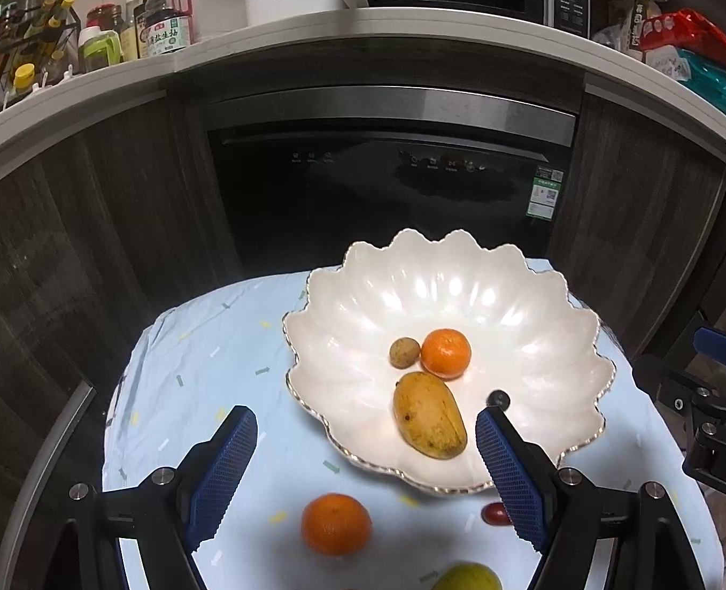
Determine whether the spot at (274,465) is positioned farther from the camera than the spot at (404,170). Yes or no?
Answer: no
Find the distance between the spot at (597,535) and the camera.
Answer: roughly 1.7 inches
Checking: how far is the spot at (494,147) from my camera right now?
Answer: roughly 16.0 inches
